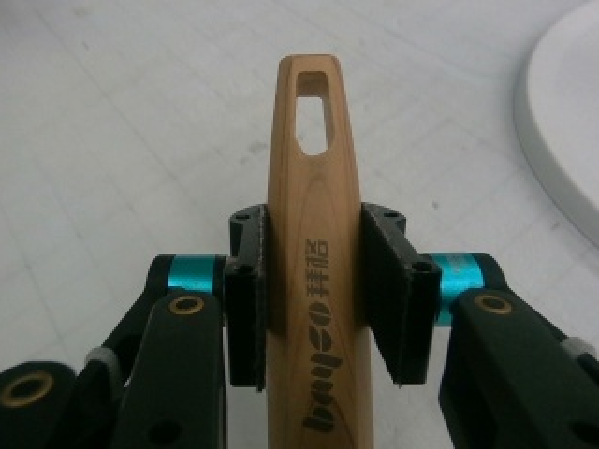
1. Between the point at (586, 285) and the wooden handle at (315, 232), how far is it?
approx. 4.7 in
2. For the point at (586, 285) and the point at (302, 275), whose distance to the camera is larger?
the point at (586, 285)
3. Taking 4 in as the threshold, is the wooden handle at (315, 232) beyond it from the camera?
no
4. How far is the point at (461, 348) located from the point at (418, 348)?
approx. 0.3 in
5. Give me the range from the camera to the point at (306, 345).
approx. 3.2 in
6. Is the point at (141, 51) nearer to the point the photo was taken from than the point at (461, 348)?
no
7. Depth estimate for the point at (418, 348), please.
approx. 3.0 in
